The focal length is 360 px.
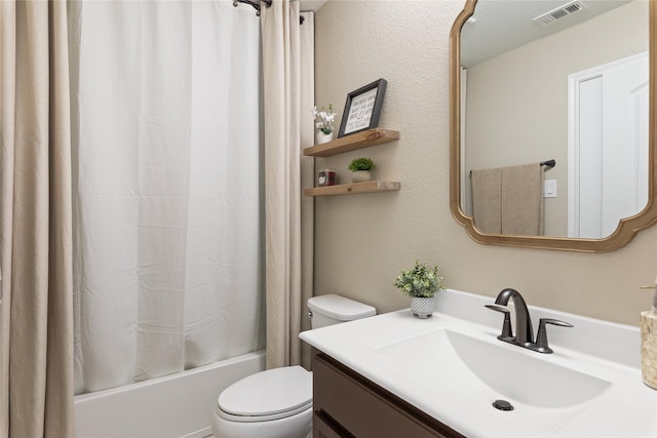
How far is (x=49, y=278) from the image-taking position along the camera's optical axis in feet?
4.75

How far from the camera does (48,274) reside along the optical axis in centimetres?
144

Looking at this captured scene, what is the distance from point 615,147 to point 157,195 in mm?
1757

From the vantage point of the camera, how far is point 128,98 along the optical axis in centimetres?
165

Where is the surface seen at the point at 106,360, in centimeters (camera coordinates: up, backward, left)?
(-65, -164, 101)

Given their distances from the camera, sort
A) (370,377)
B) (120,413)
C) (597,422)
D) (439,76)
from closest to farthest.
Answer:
(597,422)
(370,377)
(439,76)
(120,413)

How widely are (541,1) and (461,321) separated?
1041 millimetres

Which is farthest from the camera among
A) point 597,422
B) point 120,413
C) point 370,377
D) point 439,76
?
point 120,413

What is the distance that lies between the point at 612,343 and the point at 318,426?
2.67 feet

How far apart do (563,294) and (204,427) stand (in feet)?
5.87

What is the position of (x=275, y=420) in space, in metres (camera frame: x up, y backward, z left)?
(-0.73, -1.31, 0.19)

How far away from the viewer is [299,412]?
1362 millimetres

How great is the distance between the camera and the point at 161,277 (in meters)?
1.75

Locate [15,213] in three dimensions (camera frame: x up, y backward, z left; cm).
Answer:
(2, -137, 119)

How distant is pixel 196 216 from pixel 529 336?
4.99ft

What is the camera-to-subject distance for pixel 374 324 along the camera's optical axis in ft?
3.98

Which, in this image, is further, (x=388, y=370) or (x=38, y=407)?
(x=38, y=407)

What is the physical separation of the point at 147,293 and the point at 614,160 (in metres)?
1.87

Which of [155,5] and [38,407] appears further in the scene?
[155,5]

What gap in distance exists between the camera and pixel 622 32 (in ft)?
3.03

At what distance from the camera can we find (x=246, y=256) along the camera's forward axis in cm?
199

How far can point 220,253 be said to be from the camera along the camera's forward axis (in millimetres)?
1913

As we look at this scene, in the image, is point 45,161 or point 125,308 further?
point 125,308
